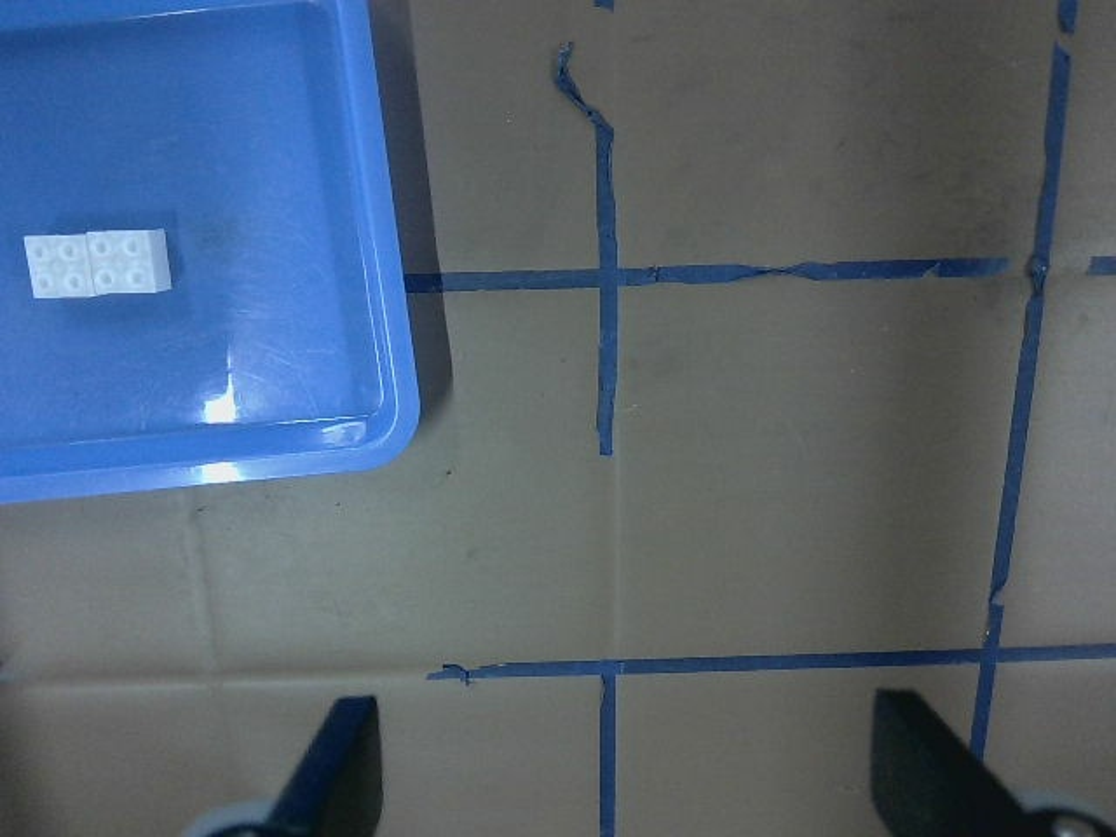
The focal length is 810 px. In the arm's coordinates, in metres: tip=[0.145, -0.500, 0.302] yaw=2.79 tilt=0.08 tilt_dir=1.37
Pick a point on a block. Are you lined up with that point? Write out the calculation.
Block: pixel (56, 257)
Spot straight below the gripper: (576, 417)
Offset right in the image ~ -0.266 m
Offset up in the image ~ 0.096 m
Image right, in the arm's axes = (cos(yaw), sin(yaw)) = (cos(2.79), sin(2.79)) = (-0.939, 0.344)
Image up, in the arm's axes = (-sin(yaw), cos(yaw)) = (-0.344, -0.939)
Move = offset right * image right + offset up * image up = -0.266 * (-0.939, 0.344) + 0.096 * (-0.344, -0.939) = (0.217, -0.182) m
New position = tip + move = (0.145, -0.500) + (0.217, -0.182) = (0.362, -0.682) m
Length of the move = sqrt(0.217**2 + (-0.182)**2) = 0.283 m
Lined up (within 0.02 m)? 0.283 >= 0.02, so no
